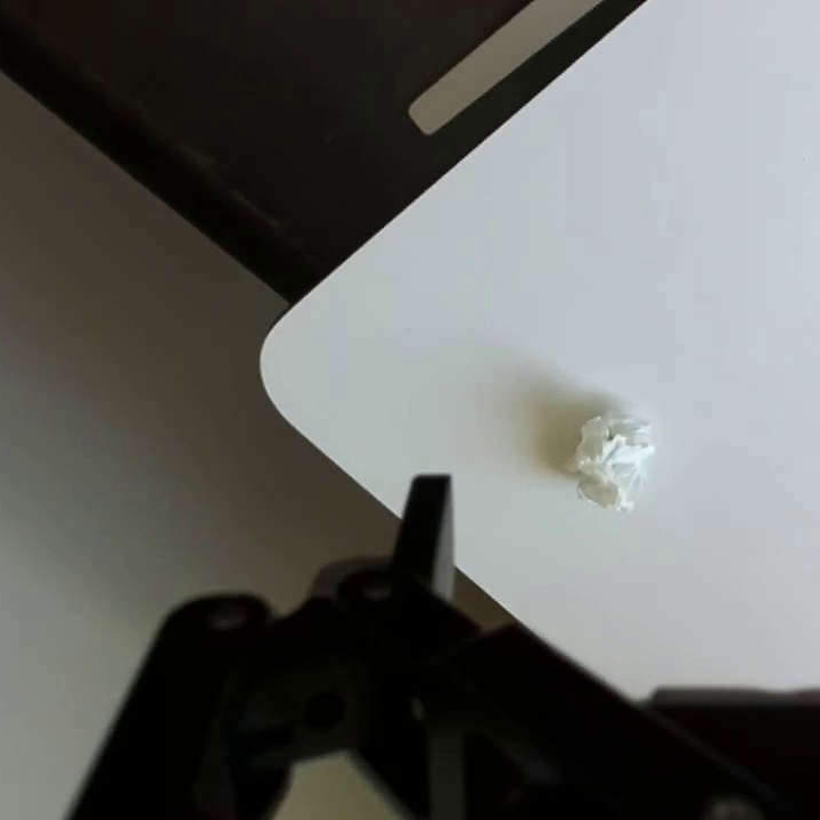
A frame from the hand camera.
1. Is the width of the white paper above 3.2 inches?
no
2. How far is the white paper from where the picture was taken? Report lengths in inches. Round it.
Looking through the camera, the white paper is about 15 inches away.
